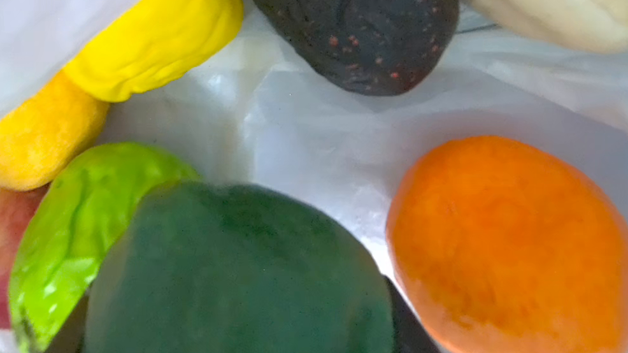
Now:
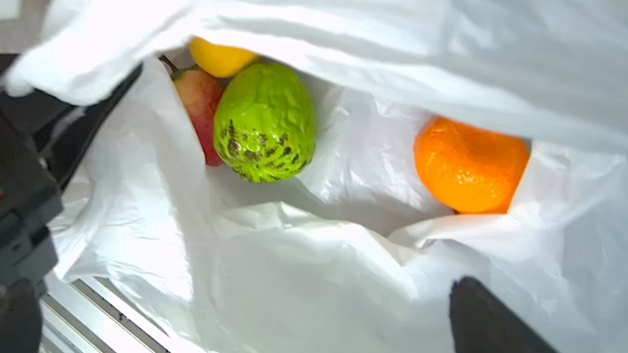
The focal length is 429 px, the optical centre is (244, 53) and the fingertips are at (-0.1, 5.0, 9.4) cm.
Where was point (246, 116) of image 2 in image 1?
[52, 296]
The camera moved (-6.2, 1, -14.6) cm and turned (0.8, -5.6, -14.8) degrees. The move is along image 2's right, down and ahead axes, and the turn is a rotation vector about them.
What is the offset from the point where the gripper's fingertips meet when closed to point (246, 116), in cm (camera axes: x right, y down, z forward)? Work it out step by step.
In image 1: (52, 296)
Lens distortion: small
With the camera's turn undone = (52, 296) rotated by (-0.8, 5.6, 14.8) degrees = (45, 243)
Shift in x = 45 - 246 = -201 px
Pixels from centre = 45 - 244 = -199 px
Depth = (focal length * move right - pixels from centre * move ahead) / shift = (429 * (-6.2) - (-199) * (-14.6)) / (-201) = (-2659.8 - 2905.4) / (-201) = -5565.2 / (-201) = 27.7 cm
Right of the camera ≈ 0.1 cm
Down from the camera ≈ 3.8 cm
Offset = (right, down, depth) - fingertips = (0.1, 3.8, 27.7) - (-0.1, 5.0, 9.4) = (0.2, -1.2, 18.3) cm
Between the fingers? no
